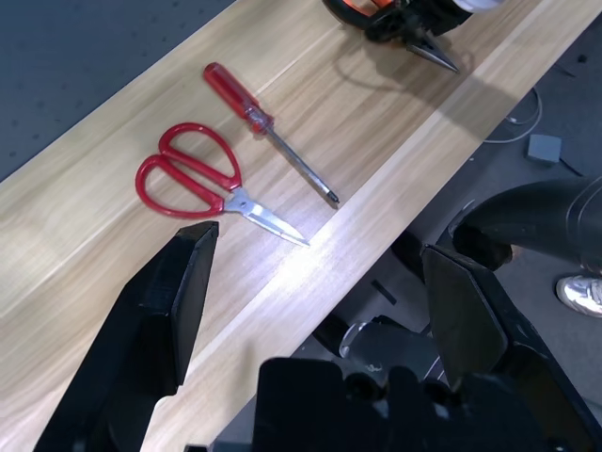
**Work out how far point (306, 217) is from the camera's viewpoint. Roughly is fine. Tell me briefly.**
Close to 32 cm.

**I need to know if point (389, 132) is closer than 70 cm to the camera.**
Yep.

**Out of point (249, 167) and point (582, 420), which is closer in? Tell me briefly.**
Going with point (582, 420).

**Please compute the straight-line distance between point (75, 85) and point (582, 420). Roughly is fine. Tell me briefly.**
The distance is about 38 cm.

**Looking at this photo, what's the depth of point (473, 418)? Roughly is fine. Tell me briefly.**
6 cm, roughly.

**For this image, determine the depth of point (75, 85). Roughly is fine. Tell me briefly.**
31 cm.

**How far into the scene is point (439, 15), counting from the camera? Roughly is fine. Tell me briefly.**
Roughly 32 cm from the viewpoint.

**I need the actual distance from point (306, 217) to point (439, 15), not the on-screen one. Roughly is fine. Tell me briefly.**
That's roughly 21 cm.

